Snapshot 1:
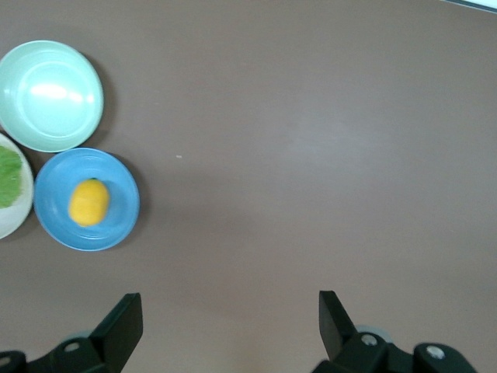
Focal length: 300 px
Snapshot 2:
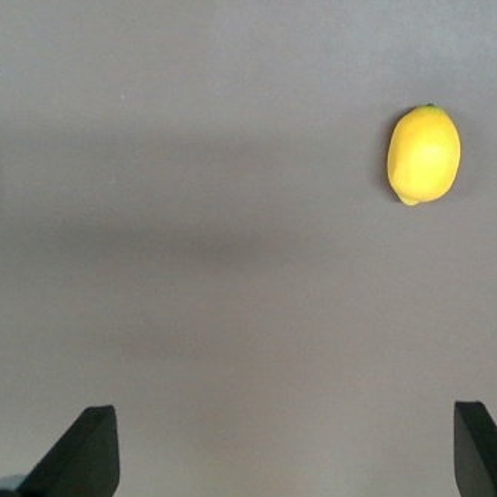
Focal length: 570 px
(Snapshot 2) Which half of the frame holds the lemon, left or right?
right

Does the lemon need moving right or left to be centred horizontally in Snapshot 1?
right

